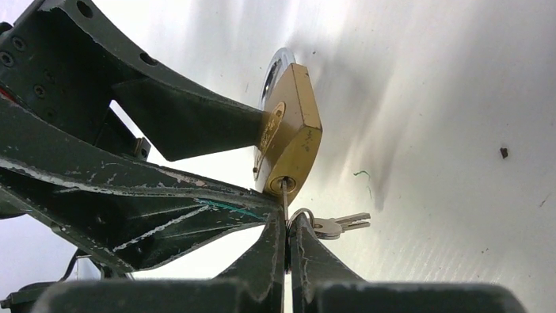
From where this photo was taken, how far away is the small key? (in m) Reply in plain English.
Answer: I'd estimate 0.158 meters.
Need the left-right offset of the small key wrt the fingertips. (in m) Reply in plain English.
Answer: I'd say 0.018 meters right.
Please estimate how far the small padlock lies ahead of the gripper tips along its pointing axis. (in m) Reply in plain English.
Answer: The small padlock is 0.028 meters ahead.
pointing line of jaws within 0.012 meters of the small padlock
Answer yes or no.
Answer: no
